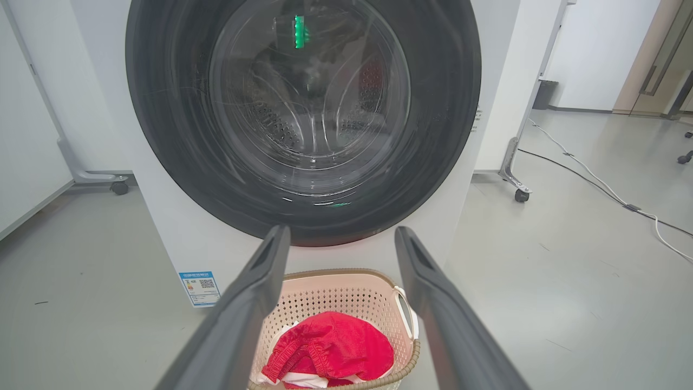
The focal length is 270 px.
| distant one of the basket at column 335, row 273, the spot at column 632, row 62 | The spot at column 632, row 62 |
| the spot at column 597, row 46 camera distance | 2430 mm |
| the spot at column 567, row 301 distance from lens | 649 mm |
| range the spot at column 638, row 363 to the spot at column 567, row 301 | 170 mm |
